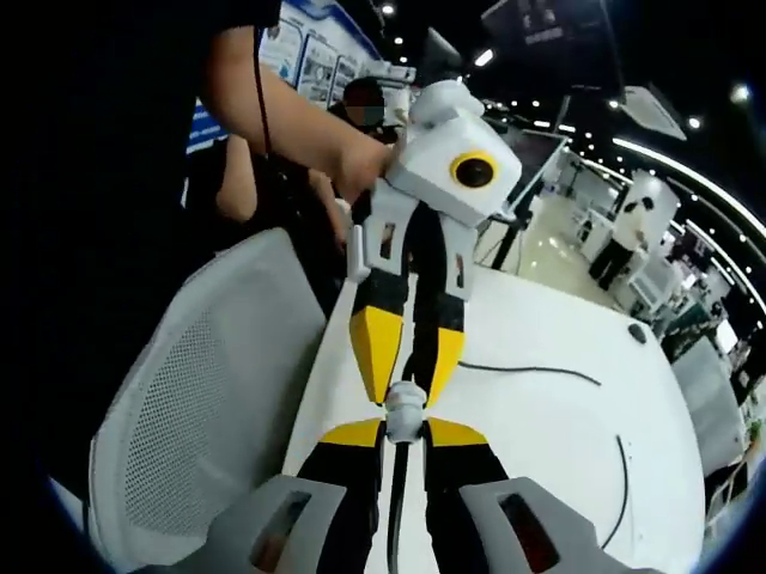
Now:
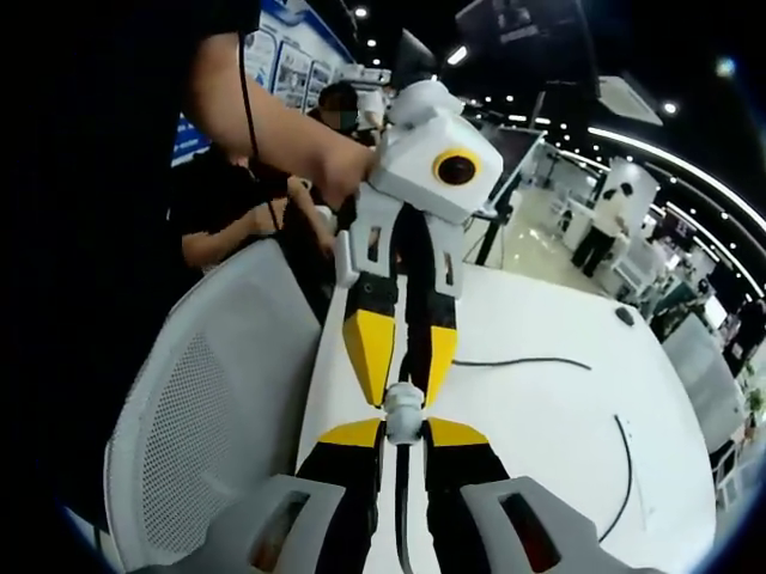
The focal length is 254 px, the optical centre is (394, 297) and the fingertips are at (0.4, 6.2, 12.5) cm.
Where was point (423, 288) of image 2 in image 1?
[432, 289]
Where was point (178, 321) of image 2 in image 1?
[183, 302]
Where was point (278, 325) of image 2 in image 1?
[283, 314]
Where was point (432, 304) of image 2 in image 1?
[441, 305]
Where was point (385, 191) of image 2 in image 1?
[402, 189]
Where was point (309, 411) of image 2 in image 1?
[306, 402]
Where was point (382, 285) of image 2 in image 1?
[393, 282]
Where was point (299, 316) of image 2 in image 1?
[305, 306]
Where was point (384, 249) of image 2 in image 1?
[397, 246]
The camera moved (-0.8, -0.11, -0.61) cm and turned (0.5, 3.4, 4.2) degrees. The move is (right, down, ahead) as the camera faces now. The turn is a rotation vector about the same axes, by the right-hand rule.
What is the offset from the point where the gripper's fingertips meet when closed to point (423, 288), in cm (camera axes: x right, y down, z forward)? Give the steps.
In image 1: (432, 289)
Lens distortion: small
With the camera's turn undone = (432, 289) rotated by (-0.5, -3.4, -4.2) degrees = (416, 289)
Shift in x = 416 − 423 = -7 px, too small to triangulate
Estimated depth ≈ 16.1 cm
Right of the camera = (x − centre x) × depth / focal length = (423 − 394) × 16.1 / 254 = 1.8 cm
Down from the camera = (y − centre y) × depth / focal length = (288 − 297) × 16.1 / 254 = -0.6 cm
From the fingertips = (right, down, depth) − fingertips = (1.8, -0.6, 16.1) − (0.4, 6.2, 12.5) = (1.4, -6.8, 3.6) cm
Is that point where the fingertips would close? no
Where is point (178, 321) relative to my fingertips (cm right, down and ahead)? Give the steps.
In image 1: (183, 302)
Lens distortion: large, but it mostly cancels out here
With the camera's turn undone = (183, 302) rotated by (-0.5, -3.4, -4.2) degrees = (157, 321)
Shift in x = 157 − 178 = -21 px
Pixels from centre = 157 − 394 = -237 px
Depth = (focal length × move right − pixels from centre × move ahead) / shift = (254 × (-0.8) − (-237) × (-0.61)) / (-21) = (-203.2 − 144.57) / (-21) = -347.77 / (-21) = 16.6 cm
Right of the camera ≈ -19.4 cm
Down from the camera ≈ 2.1 cm
From the fingertips = (right, down, depth) − fingertips = (-19.4, 2.1, 16.6) − (0.4, 6.2, 12.5) = (-19.8, -4.1, 4.1) cm
Is that point where the fingertips would close? no
